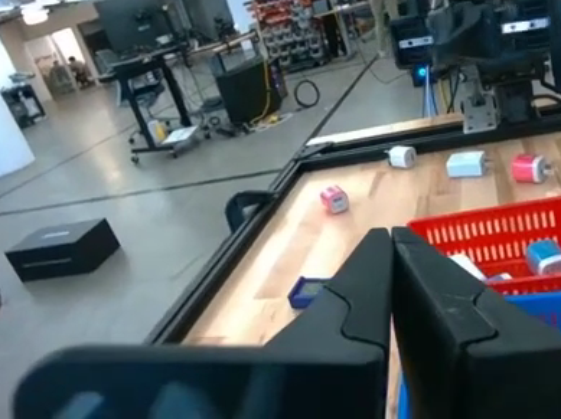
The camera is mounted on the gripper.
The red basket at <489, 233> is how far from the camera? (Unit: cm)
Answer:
44.3
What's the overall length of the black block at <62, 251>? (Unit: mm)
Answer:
616
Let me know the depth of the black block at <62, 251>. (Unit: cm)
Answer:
260.4
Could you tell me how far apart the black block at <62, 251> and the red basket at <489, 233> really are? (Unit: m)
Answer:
2.804
